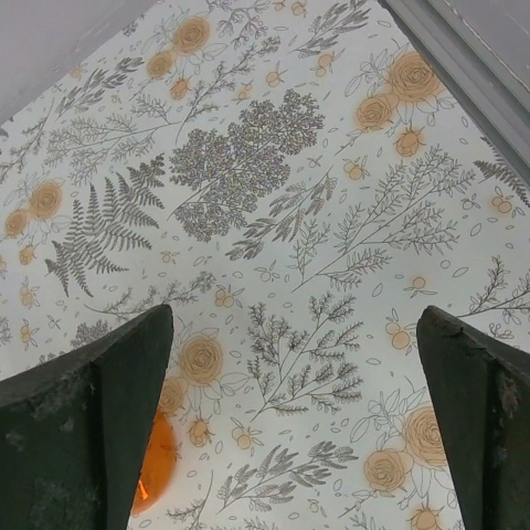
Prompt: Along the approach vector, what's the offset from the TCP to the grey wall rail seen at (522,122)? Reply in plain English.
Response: About 19.2cm, forward only.

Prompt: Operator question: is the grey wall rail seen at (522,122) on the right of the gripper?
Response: Yes.

